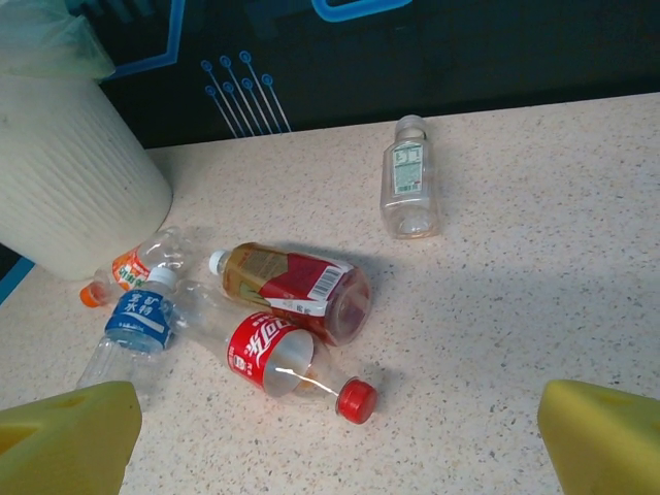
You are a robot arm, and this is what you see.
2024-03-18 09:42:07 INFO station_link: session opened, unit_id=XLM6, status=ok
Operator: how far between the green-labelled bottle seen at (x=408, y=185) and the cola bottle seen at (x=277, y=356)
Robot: 20.4 cm
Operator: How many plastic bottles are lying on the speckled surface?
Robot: There are five plastic bottles.
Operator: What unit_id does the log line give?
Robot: The unit_id in the log line is XLM6.
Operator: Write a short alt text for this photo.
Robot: Empty plastic bottles scattered beside a white bin
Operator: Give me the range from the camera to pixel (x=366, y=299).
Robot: 37.7 cm
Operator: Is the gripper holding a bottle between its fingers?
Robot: No, the gripper isn't holding anything.
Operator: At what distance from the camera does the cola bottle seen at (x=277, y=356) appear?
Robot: 32.3 cm
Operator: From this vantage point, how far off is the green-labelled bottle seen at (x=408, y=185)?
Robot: 39.5 cm
